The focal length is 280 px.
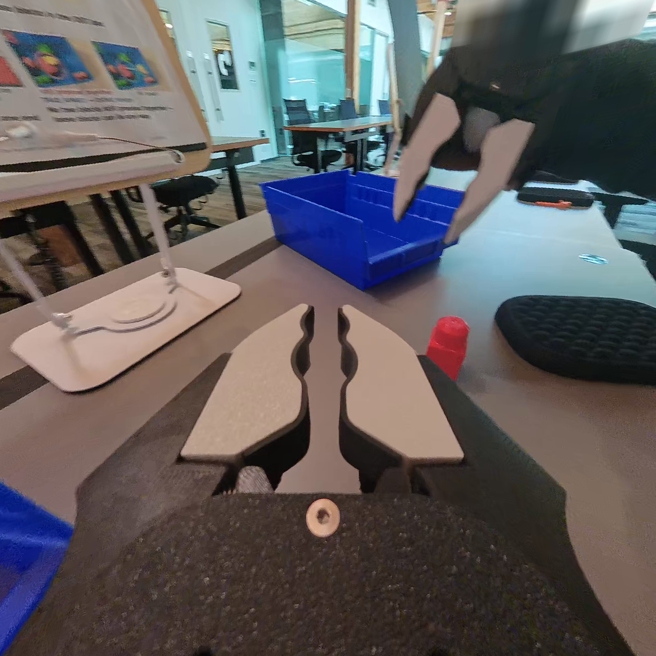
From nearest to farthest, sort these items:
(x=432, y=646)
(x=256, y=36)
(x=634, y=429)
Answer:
(x=432, y=646)
(x=634, y=429)
(x=256, y=36)

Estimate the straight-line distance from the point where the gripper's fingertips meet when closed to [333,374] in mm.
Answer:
140

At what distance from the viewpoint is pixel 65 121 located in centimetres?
24.3

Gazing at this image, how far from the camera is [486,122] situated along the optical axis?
223 mm

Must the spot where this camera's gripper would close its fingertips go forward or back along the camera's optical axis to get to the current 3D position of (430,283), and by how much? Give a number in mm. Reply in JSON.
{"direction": "forward", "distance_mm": 267}

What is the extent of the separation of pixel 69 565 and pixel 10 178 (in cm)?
30.0

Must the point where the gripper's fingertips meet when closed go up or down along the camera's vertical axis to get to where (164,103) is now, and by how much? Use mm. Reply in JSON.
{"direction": "up", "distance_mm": 239}

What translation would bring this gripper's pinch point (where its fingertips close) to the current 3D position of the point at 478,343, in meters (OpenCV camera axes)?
(0.167, 0.027, 0.160)

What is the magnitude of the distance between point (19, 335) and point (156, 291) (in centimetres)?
15.4

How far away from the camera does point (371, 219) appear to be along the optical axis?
1.903 ft

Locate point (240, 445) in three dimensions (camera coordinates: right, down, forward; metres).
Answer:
(-0.020, 0.028, 0.065)

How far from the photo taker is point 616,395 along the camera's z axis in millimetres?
246

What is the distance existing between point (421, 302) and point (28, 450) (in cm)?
41.3

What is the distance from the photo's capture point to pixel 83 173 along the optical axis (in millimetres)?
244

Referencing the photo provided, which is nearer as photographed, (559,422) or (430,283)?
(559,422)

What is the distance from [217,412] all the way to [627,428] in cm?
31.4

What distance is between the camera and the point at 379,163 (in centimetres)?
487.5

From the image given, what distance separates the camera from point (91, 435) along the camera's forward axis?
8.93 inches

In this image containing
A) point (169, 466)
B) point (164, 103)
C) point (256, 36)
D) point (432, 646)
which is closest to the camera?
point (432, 646)

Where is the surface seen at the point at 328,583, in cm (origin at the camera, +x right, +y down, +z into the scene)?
(0.0, 3.9, 4.2)

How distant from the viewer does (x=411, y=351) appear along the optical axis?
0.097 meters

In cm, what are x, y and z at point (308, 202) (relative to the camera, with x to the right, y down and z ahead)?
(-2.8, -18.0, 39.6)

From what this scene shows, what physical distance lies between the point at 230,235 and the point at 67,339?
0.350 m

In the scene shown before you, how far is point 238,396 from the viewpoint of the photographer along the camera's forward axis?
7.7cm

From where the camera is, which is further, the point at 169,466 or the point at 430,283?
the point at 430,283

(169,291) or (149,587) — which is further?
(169,291)

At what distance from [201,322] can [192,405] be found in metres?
0.298
